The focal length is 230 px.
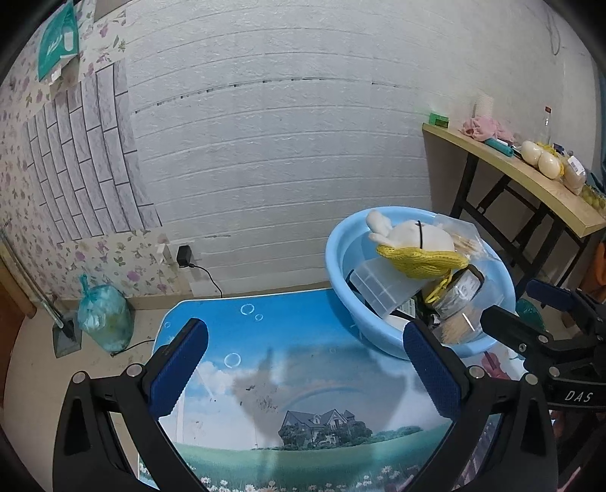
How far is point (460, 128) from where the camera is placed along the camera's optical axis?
0.608m

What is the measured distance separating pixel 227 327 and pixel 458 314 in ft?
0.931

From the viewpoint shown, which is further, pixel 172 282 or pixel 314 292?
pixel 172 282

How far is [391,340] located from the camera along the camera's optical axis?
175mm

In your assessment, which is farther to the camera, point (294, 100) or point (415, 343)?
point (294, 100)

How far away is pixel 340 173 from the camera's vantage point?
2.262 feet

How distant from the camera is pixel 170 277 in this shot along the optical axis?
845 millimetres

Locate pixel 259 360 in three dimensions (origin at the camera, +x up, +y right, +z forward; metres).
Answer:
(-0.130, -0.055, 0.257)

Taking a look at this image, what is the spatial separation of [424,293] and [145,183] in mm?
775

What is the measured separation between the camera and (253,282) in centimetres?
92.6

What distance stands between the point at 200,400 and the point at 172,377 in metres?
0.200

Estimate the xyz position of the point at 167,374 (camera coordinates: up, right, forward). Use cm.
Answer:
(-4.5, -5.0, 6.6)

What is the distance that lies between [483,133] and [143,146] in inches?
38.95

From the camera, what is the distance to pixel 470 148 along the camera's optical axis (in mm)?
432

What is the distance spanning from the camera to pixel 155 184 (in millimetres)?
595

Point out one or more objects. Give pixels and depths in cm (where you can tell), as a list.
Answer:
- basin (335, 261): 25.0 cm
- wooden side table (530, 182)
- charger (185, 252): 73.1 cm
- tied green bag (104, 318)
- bare table (284, 379): 23.8 cm

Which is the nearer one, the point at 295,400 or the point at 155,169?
the point at 295,400

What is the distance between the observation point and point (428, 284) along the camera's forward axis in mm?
248
